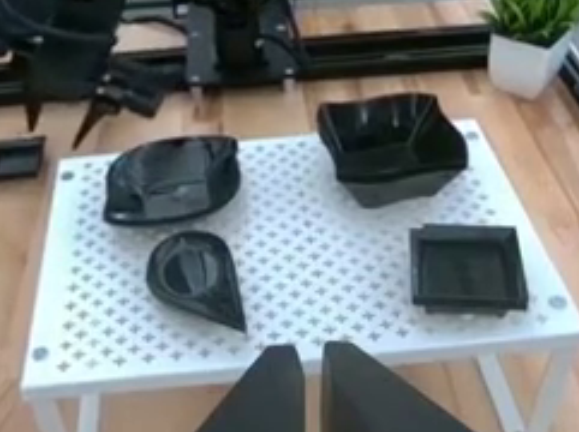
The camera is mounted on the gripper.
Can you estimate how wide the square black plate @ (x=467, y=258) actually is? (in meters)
0.063 meters
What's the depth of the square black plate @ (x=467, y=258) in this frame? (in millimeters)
459 millimeters
